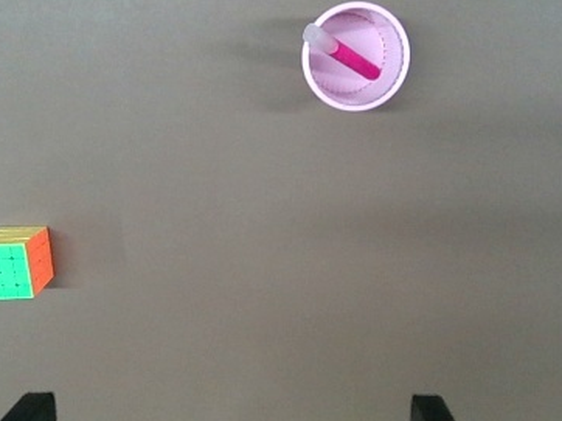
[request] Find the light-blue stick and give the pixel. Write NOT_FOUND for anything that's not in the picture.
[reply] NOT_FOUND
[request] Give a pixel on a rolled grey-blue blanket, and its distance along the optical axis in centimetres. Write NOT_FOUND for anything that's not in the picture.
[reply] NOT_FOUND
[request] How far is the pink marker at (350,56) located from the point at (396,212)? Tell me briefly. Write NOT_FOUND for anything that's not in the picture.
[reply] About 17.8 centimetres apart.
